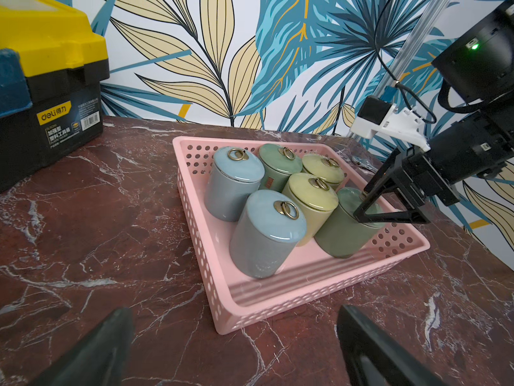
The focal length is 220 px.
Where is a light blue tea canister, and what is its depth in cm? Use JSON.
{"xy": [270, 229], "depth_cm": 24.4}
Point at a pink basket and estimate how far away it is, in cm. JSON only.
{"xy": [248, 296], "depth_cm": 27.5}
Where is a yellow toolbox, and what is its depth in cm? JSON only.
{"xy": [17, 67], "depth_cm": 22.8}
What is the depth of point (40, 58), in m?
0.249
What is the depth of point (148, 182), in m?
0.367
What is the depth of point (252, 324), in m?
0.255
